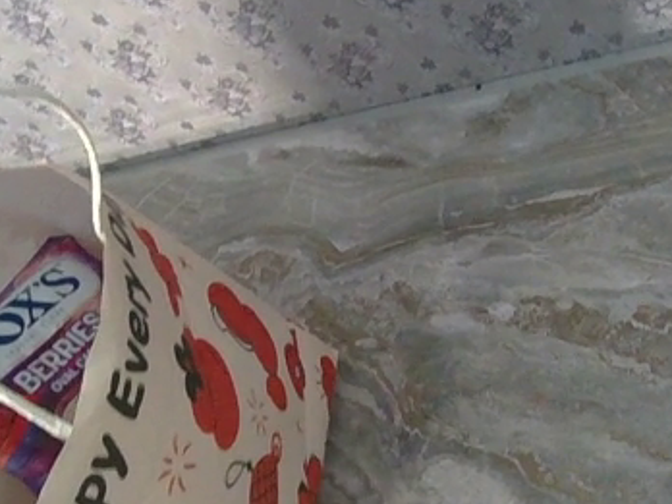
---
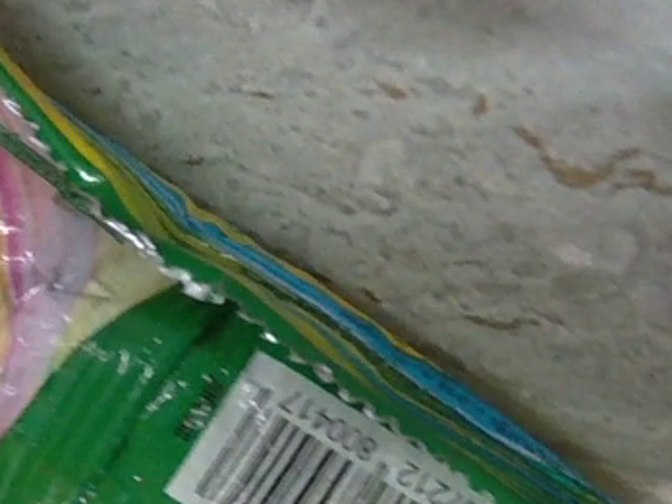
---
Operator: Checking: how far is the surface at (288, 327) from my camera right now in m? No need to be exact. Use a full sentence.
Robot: Along the camera's viewing axis, the surface at (288, 327) is 0.08 m out.
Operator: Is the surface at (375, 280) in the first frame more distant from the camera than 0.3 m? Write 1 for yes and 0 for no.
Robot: 1
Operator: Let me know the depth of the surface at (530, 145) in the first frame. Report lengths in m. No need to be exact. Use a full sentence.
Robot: The picture puts the surface at (530, 145) in the first frame at a depth of 0.55 m.
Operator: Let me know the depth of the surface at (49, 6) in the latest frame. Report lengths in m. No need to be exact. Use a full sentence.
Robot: The camera is separated from the surface at (49, 6) in the latest frame by 0.09 m.
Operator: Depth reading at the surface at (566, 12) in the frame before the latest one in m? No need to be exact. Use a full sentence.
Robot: The distance from the camera to the surface at (566, 12) in the frame before the latest one is 0.56 m.
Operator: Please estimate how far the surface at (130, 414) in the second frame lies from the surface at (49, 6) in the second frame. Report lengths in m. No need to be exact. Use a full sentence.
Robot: Between the surface at (130, 414) in the second frame and the surface at (49, 6) in the second frame, the distance is 0.05 m.
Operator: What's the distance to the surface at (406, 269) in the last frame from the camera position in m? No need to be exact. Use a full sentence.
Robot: The camera is separated from the surface at (406, 269) in the last frame by 0.09 m.
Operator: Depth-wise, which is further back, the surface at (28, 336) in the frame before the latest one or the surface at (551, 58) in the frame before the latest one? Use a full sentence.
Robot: Out of the surface at (28, 336) in the frame before the latest one and the surface at (551, 58) in the frame before the latest one, the one further from the camera is the surface at (551, 58) in the frame before the latest one.
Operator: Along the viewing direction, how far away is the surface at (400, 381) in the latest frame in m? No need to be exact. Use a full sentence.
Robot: The surface at (400, 381) in the latest frame lies at roughly 0.08 m from the camera.
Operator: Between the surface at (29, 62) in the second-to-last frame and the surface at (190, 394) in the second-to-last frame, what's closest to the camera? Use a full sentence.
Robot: The nearer to the camera, of the surface at (29, 62) in the second-to-last frame and the surface at (190, 394) in the second-to-last frame, is the surface at (190, 394) in the second-to-last frame.
